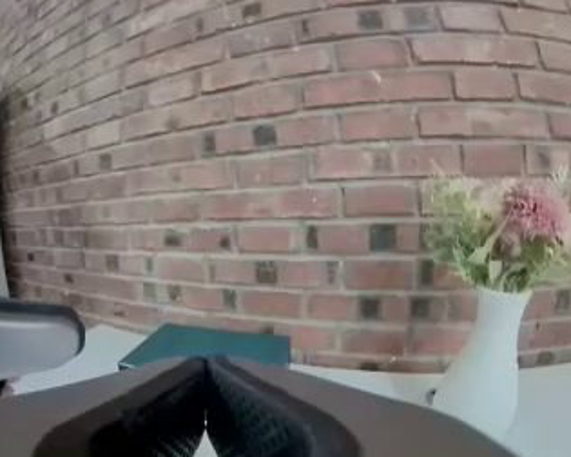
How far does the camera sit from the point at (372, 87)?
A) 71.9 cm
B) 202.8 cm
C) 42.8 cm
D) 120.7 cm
C)
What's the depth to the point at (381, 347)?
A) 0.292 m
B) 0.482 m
B)
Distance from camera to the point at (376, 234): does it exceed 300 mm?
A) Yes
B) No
A)
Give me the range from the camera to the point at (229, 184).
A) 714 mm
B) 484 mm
B)
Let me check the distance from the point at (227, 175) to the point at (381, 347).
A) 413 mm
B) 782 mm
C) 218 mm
A)
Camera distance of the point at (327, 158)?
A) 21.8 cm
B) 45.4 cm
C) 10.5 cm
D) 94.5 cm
B)
